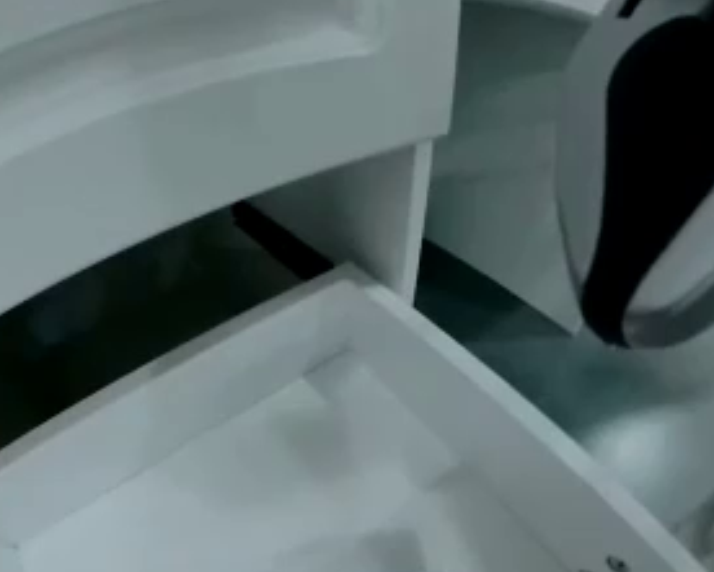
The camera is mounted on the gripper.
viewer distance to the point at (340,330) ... 32.2 cm
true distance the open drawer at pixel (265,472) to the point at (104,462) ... 11.9 cm
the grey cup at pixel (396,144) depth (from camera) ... Not in this picture
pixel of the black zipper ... No black zipper visible
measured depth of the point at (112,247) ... 12.8 cm
